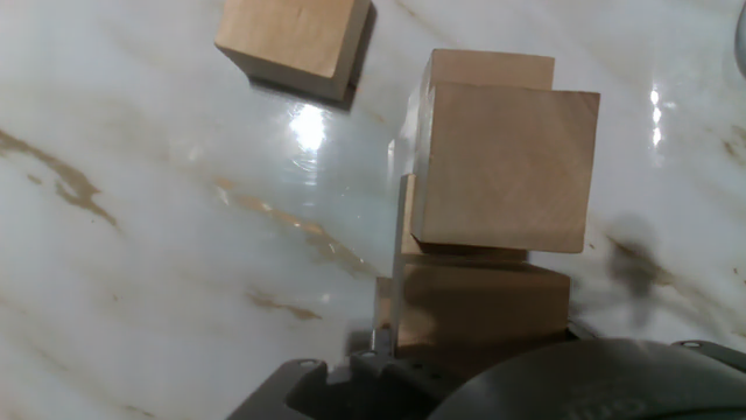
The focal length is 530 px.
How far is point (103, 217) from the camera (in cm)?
30.0
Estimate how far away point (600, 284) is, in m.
0.314
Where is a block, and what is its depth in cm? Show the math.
Position in the image: (506, 141)
Edges: (499, 247), (510, 86)
Apparent size = sqrt((510 - 499)^2 + (247 - 86)^2) = 161 px
Real size ≈ 5.7 cm
Distance = focal length * real size / apparent size = 530 * 5.7 / 161 = 18.8 cm
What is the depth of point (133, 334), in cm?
30.3
